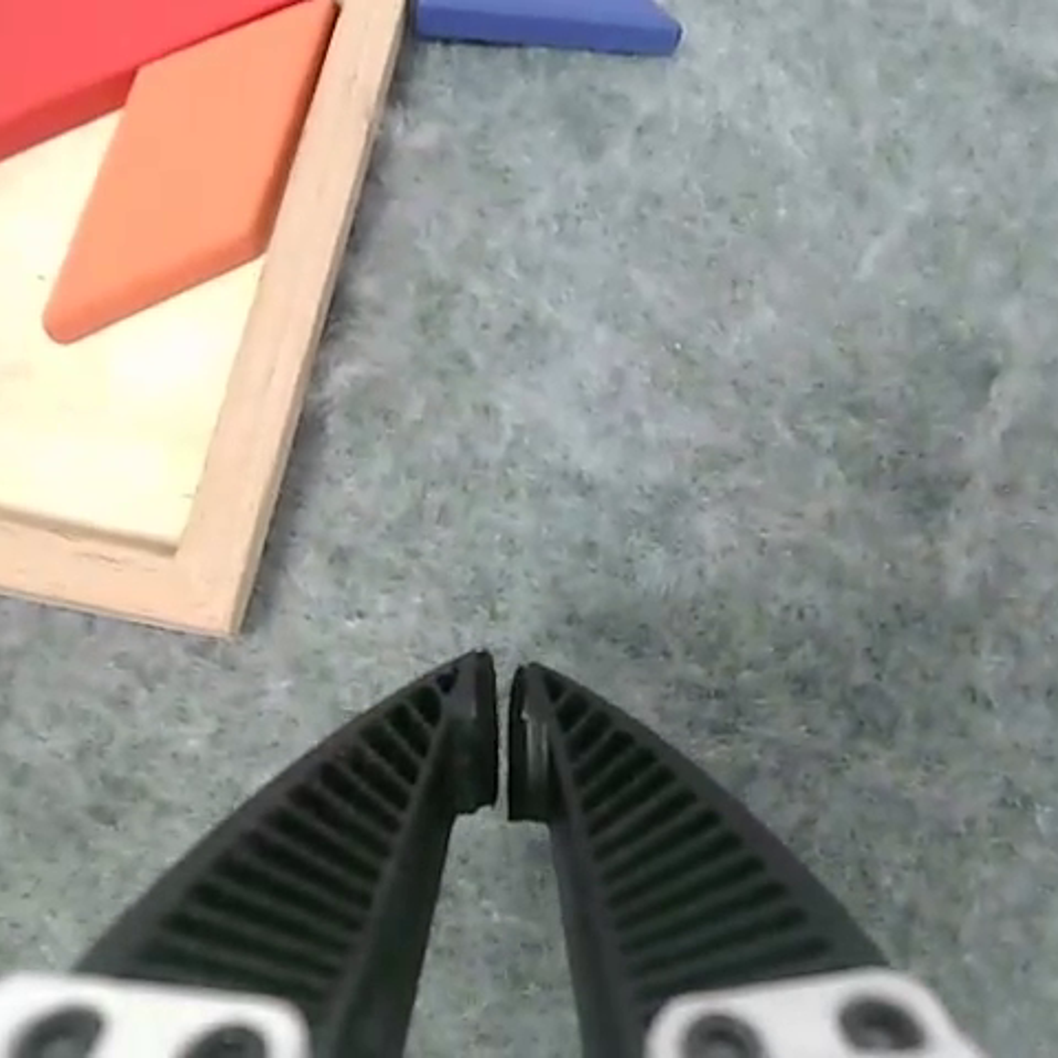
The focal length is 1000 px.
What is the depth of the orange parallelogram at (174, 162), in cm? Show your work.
Physical size ≈ 2.9 cm
Endpoints: (113, 139), (281, 204)
Size in the image = sqrt((281 - 113)^2 + (204 - 139)^2) = 180 px
Depth = focal length * physical size / size in the image = 1000 * 2.9 / 180 = 16.1 cm
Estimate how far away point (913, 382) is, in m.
0.18
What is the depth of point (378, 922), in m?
0.09
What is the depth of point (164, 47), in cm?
17.0
